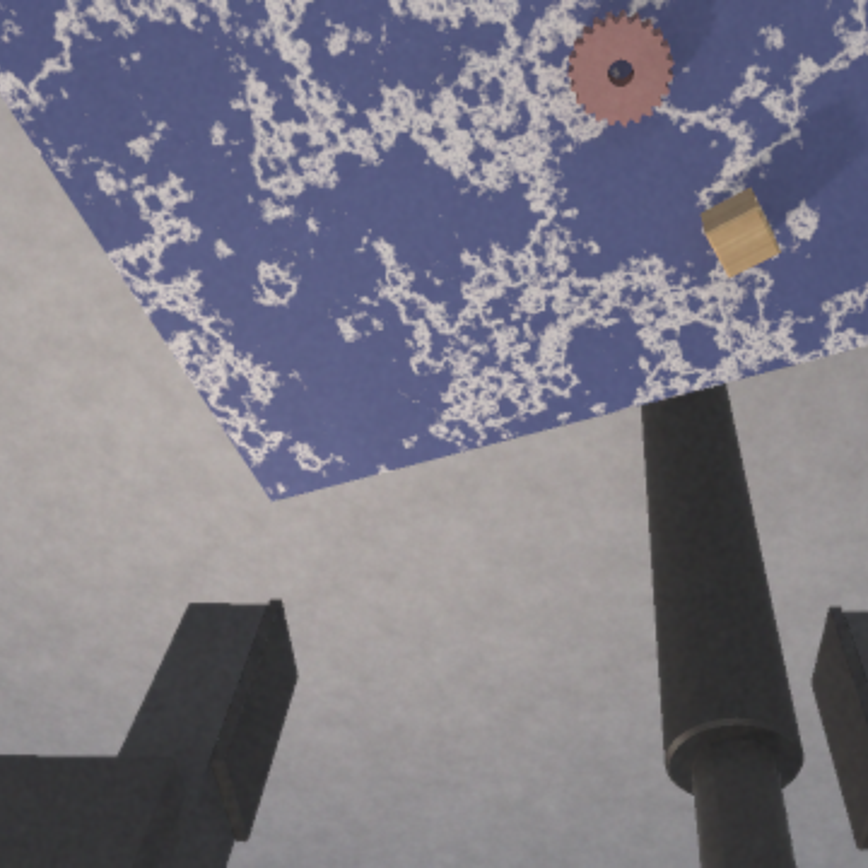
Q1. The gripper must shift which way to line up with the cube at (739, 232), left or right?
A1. Right

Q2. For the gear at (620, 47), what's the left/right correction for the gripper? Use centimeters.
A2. 2 cm right

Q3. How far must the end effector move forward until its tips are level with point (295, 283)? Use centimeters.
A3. 32 cm

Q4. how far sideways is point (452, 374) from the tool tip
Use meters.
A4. 0.05 m left

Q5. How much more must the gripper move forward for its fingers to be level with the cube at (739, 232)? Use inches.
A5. 11 in

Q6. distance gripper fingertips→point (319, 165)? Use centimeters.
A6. 33 cm

